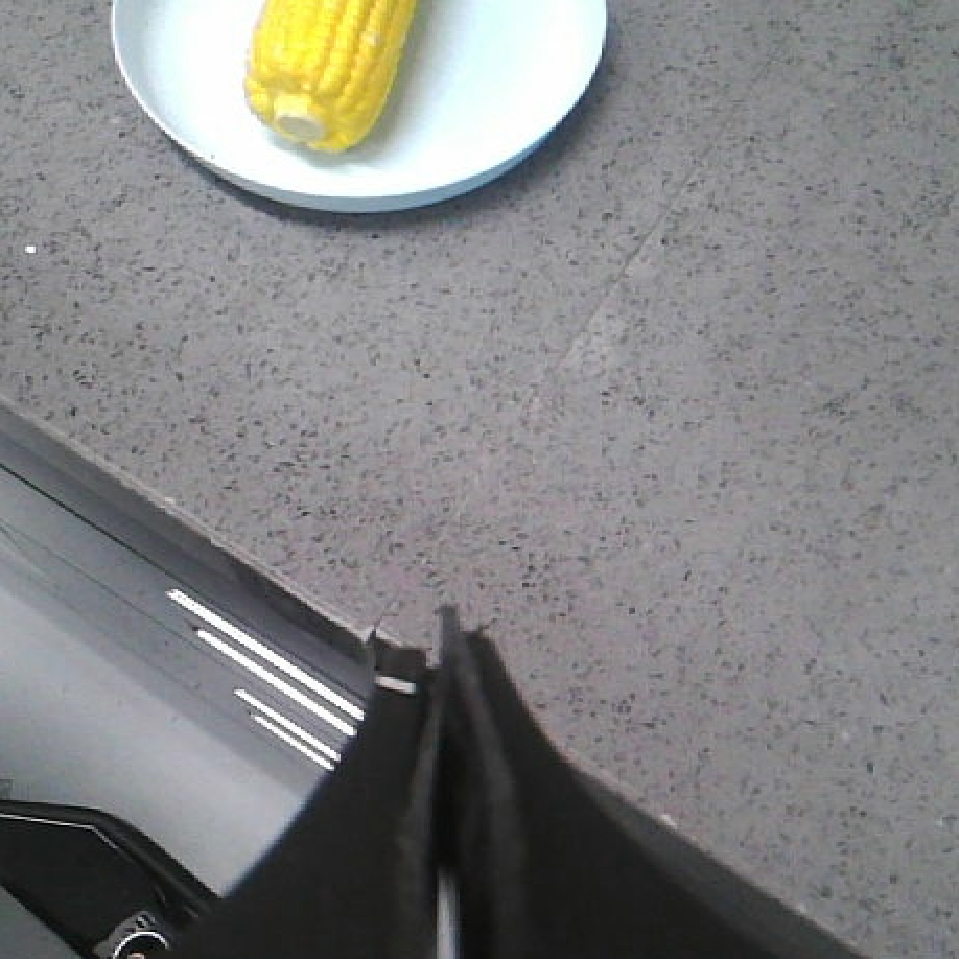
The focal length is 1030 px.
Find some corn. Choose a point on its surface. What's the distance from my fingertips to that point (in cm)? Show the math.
Where the fingertips would meet: at (452, 724), depth ~ 11.7 cm
Corn: at (329, 42), depth ~ 34.7 cm
Forward = object depth - fingertip depth = 34.7 - 11.7 = 23.0 cm
Right of the fingertips ~ -3.6 cm
Down from the fingertips ~ -16.6 cm
Distance = sqrt(forward**2 + right**2 + down**2) = sqrt(23.0**2 + (-3.6)**2 + (-16.6)**2) = 28.6 cm
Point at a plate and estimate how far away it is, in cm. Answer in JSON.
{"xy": [504, 42], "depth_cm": 40.5}
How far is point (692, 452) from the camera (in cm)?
32.9
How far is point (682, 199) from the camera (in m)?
0.375
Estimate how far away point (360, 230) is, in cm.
36.6
